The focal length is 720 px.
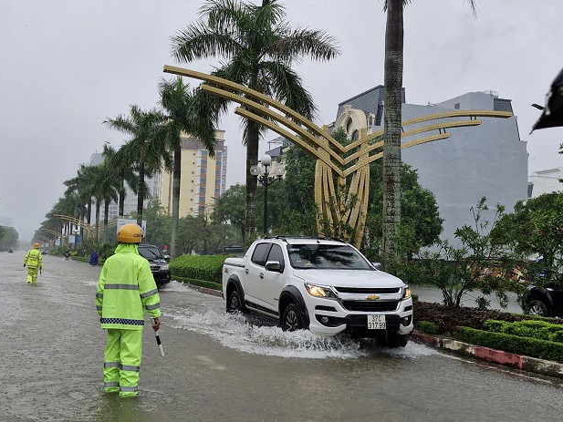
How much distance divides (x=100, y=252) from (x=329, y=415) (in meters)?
57.2

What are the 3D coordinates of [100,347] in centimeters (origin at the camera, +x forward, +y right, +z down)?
(1010, -255, 193)

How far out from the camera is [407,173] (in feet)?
161

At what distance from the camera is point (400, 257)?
15.3m

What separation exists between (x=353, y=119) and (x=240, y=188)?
19.3m

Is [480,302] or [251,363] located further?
[480,302]

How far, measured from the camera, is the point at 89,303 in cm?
1810

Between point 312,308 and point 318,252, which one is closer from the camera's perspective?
point 312,308

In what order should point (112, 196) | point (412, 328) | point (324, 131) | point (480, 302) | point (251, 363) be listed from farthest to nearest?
point (112, 196) > point (324, 131) > point (480, 302) > point (412, 328) > point (251, 363)

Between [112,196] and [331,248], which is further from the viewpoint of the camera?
[112,196]

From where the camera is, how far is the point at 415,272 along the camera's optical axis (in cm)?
1429

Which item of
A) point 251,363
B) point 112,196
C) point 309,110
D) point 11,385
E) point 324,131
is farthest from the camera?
point 112,196

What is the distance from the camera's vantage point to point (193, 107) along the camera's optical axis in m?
28.2

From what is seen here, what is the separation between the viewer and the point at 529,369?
9792 mm

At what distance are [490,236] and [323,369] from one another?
5361 millimetres

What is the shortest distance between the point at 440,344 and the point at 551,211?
9.08ft

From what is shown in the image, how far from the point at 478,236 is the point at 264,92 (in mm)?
14474

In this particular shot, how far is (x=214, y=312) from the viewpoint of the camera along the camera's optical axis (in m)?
16.7

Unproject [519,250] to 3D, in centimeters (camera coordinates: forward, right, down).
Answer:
(1217, 389, 63)

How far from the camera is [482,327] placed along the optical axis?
1190 cm

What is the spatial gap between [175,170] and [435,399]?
34.3 metres

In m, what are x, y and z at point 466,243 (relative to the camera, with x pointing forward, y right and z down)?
(13.20, 3.30, 0.58)

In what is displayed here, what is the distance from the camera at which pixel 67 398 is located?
22.0 feet
